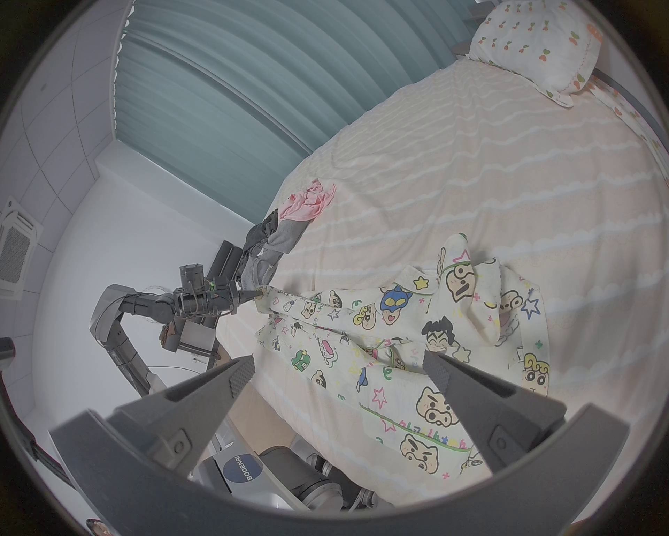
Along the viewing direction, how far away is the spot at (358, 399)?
It's 22.3 cm away.
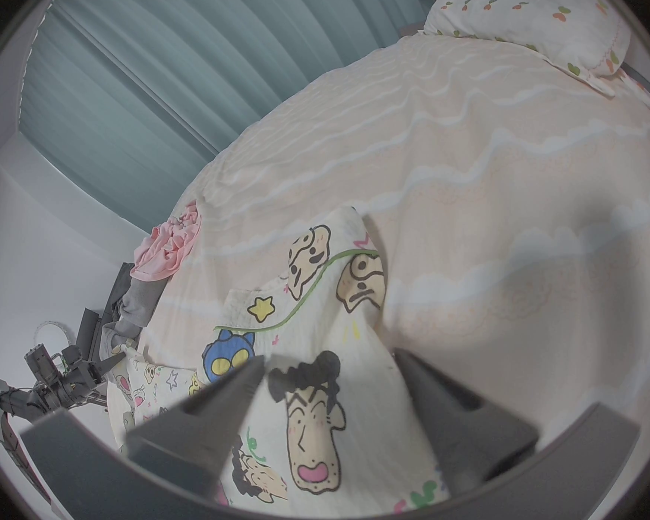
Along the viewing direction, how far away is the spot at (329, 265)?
It's 9.7 cm away.
